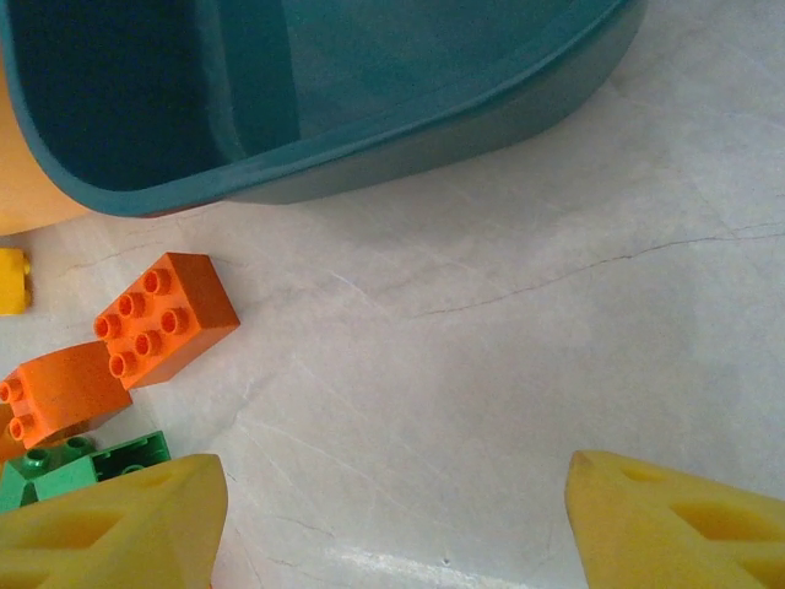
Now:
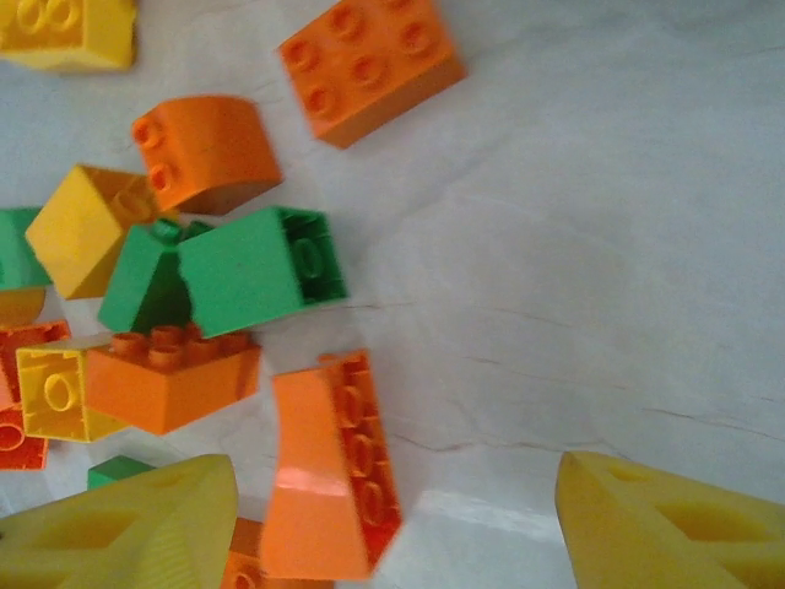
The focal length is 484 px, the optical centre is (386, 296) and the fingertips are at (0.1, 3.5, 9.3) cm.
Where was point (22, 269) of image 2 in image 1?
out of view
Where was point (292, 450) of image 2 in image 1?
out of view
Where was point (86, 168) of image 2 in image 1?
out of view
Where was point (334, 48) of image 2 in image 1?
[126, 324]
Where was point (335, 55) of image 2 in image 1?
[127, 329]
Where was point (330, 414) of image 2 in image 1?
out of view
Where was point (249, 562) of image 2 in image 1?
out of view
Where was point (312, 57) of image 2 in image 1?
[114, 329]
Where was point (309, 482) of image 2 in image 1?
out of view
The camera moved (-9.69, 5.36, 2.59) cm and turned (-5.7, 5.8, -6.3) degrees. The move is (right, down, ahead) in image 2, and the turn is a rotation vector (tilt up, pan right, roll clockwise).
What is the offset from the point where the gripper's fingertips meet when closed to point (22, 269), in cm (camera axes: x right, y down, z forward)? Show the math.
In image 1: out of view, so can't triangulate
Depth by eye ~ 18.9 cm
Right of the camera ~ -14.4 cm
Down from the camera ~ -1.1 cm
From the fingertips = (right, down, depth) - fingertips = (-14.4, -1.1, 18.9) - (0.1, 3.5, 9.3) = (-14.5, -4.6, 9.6) cm
Between the fingers? no
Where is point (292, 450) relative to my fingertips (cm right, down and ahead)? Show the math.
In image 1: out of view, so can't triangulate
Depth by eye ~ 14.2 cm
Right of the camera = (x - centre x) * depth / focal length = (292 - 386) * 14.2 / 484 = -2.8 cm
Down from the camera = (y - centre y) * depth / focal length = (450 - 296) * 14.2 / 484 = 4.5 cm
From the fingertips = (right, down, depth) - fingertips = (-2.8, 4.5, 14.2) - (0.1, 3.5, 9.3) = (-2.9, 1.0, 4.9) cm
Between the fingers? no
